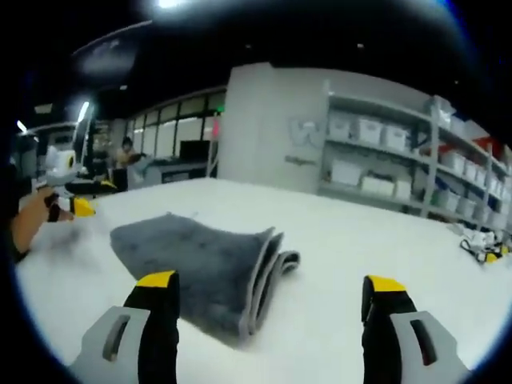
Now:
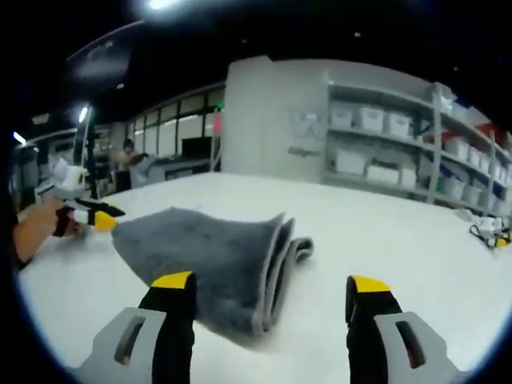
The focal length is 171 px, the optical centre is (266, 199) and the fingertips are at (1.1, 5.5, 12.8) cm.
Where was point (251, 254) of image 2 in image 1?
[241, 265]
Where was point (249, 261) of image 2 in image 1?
[239, 271]
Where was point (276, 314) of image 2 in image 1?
[261, 319]
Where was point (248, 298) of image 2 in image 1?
[236, 304]
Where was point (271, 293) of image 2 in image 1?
[257, 301]
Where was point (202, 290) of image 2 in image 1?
[194, 295]
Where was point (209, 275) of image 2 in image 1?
[202, 282]
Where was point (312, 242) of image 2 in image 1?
[299, 256]
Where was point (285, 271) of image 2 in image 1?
[271, 282]
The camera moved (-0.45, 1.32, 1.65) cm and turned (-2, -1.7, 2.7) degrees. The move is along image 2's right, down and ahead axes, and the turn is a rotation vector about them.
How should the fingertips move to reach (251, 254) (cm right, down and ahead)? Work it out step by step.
Match in image 1: (241, 265)
Lens distortion: small
With the camera's turn undone = (241, 265) rotated by (2, 1.7, -2.7) degrees = (249, 259)
Parallax in y = 259 - 254 = 5 px, too small to triangulate
Estimated depth: about 19.1 cm
Right of the camera: about -1.8 cm
Down from the camera: about 6.5 cm
From the fingertips = (right, down, depth) - fingertips = (-1.8, 6.5, 19.1) - (1.1, 5.5, 12.8) = (-2.9, 1.0, 6.3) cm
Would closing now pinch that exact spot? no
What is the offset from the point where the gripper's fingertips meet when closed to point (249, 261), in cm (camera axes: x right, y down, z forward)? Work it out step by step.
Match in image 1: (239, 271)
Lens distortion: small
With the camera's turn undone = (239, 271) rotated by (2, 1.7, -2.7) degrees = (248, 265)
Parallax in y = 265 - 261 = 4 px, too small to triangulate
Estimated depth: about 18.1 cm
Right of the camera: about -2.0 cm
Down from the camera: about 6.9 cm
From the fingertips = (right, down, depth) - fingertips = (-2.0, 6.9, 18.1) - (1.1, 5.5, 12.8) = (-3.1, 1.4, 5.3) cm
Would closing now pinch that exact spot? no
